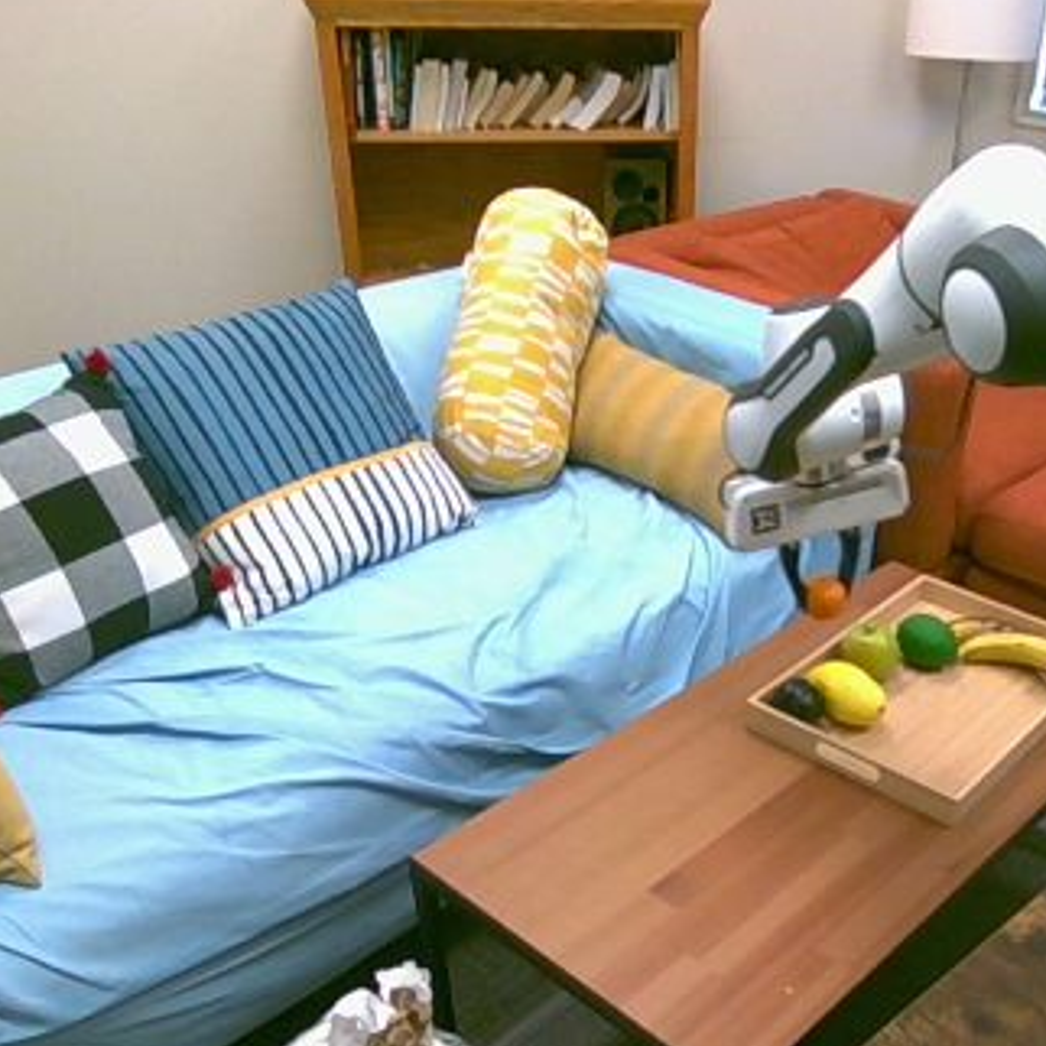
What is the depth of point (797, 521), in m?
1.387
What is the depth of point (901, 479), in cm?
138.3
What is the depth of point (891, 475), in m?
1.380
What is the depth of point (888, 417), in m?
1.220
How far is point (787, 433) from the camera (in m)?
1.160
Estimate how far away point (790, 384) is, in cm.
112.9
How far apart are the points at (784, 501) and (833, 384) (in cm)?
29.5
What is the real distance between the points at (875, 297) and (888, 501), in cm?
39.0
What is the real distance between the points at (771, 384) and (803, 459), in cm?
8.1
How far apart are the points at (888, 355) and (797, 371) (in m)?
0.097
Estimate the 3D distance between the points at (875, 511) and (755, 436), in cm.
25.9
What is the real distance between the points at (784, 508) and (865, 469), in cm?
9.4
